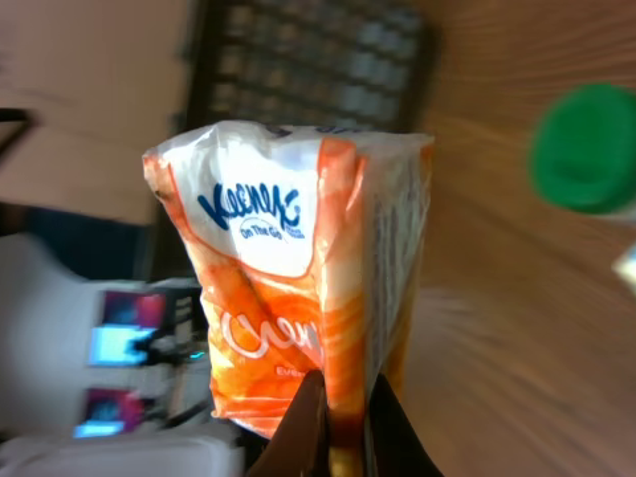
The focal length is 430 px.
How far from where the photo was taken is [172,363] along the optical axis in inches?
104.81

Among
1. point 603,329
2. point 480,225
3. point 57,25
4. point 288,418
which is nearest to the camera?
point 288,418

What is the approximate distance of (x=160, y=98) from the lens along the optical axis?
85.4cm

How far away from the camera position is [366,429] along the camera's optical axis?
0.076 m

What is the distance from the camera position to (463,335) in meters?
0.389

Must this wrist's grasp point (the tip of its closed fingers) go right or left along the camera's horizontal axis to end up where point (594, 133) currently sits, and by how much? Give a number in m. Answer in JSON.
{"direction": "right", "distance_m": 0.130}

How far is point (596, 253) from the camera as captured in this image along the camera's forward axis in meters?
0.277

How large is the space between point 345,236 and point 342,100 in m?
0.428

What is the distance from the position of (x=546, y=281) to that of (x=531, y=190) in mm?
78

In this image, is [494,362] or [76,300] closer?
[494,362]

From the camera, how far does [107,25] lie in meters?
0.793

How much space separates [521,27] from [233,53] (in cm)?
27.0

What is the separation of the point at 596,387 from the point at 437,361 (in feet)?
0.551

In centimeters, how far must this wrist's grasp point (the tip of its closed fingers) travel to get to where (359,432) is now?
1.9

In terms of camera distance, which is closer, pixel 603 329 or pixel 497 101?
pixel 603 329

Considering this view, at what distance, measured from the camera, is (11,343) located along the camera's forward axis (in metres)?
3.006

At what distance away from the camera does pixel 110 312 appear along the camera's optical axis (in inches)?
120.72

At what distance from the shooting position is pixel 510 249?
351 mm

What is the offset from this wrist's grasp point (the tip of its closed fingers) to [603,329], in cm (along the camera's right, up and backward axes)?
(17.9, -2.5, -17.0)

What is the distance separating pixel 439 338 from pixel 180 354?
2.550 meters

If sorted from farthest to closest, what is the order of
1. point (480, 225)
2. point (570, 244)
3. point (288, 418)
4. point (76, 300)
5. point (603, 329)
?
point (76, 300), point (480, 225), point (570, 244), point (603, 329), point (288, 418)

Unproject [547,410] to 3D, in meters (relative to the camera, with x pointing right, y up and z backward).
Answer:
(0.165, -0.123, -0.294)

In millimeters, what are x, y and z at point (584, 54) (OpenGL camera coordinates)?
(205, 141, -311)

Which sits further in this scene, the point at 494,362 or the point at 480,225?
the point at 480,225

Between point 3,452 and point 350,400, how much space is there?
47.9 centimetres

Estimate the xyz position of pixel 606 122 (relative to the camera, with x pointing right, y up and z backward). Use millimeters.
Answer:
(141, 57, -198)

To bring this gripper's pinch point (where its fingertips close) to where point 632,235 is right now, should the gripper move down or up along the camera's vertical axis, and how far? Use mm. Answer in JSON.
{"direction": "up", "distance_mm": 36}
